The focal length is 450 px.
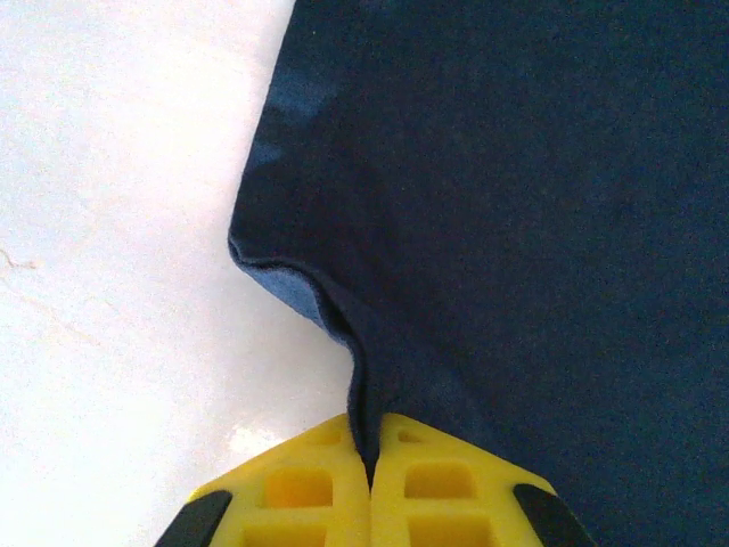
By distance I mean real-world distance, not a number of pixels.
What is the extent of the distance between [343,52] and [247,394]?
111mm

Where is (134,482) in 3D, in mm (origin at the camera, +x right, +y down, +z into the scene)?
(-74, 68, 143)

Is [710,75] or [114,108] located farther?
[710,75]

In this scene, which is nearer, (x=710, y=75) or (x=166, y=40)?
(x=166, y=40)

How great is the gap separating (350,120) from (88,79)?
7.5cm

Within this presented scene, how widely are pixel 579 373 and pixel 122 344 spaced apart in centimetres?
15.5

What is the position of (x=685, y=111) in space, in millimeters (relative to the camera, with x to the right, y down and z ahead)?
(114, -58, 158)

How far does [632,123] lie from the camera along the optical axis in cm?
15.7

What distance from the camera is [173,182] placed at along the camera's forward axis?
13.2cm

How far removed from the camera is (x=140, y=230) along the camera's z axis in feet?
0.435

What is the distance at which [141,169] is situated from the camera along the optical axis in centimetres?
13.0

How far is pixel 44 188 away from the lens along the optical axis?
127mm

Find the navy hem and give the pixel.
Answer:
(365, 388)

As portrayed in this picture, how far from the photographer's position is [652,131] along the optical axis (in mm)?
158

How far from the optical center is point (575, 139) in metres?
0.153

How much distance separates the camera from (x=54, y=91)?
12.3 centimetres

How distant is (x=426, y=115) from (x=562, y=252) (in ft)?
0.220
